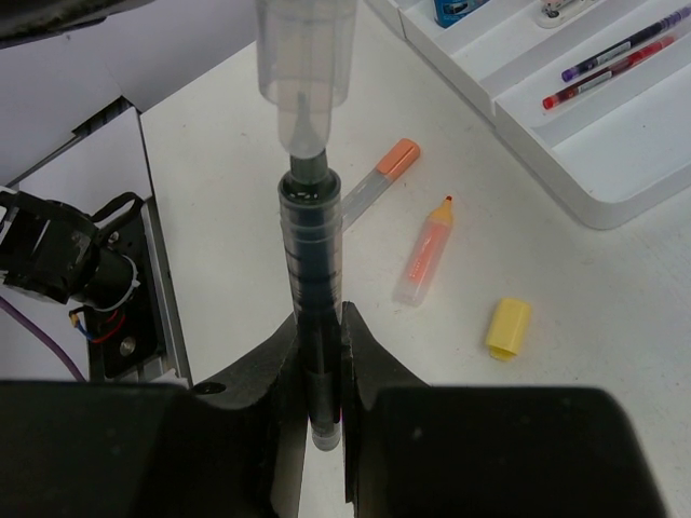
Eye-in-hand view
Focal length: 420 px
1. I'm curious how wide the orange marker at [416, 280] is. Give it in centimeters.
2.3
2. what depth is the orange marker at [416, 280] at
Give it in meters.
0.349
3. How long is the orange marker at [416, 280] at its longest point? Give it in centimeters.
10.1
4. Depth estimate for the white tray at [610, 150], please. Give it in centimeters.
34.5
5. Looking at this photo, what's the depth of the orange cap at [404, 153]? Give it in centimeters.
39.7
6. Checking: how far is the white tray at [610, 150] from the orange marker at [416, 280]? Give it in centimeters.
19.3
